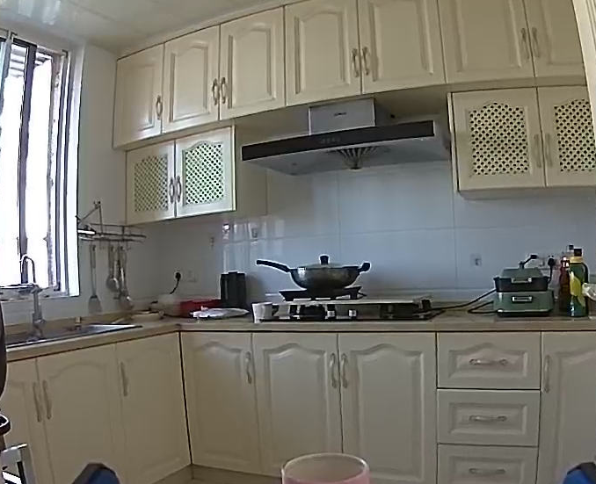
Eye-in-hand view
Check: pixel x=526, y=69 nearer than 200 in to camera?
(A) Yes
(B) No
(A) Yes

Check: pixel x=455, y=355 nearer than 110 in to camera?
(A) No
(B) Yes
(B) Yes

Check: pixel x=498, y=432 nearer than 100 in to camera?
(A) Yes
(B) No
(A) Yes

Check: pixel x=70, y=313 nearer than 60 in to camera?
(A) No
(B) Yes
(A) No

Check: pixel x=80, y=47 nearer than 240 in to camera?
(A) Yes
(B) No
(A) Yes

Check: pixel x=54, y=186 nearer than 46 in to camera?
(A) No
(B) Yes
(A) No

